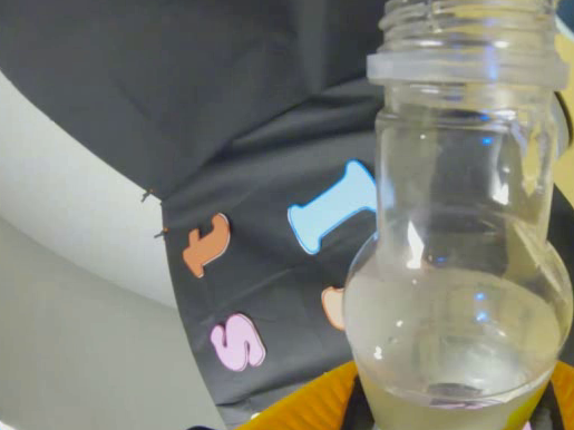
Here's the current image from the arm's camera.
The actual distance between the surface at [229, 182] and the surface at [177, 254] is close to 470 mm.
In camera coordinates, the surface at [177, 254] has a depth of 1528 mm.
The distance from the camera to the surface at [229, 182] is 1306 mm.
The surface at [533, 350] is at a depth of 67 mm.
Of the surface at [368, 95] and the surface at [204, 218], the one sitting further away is the surface at [204, 218].
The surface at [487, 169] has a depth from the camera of 64 mm.
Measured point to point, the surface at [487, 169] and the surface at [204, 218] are 1409 mm apart.
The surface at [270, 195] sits 1185 mm from the camera.
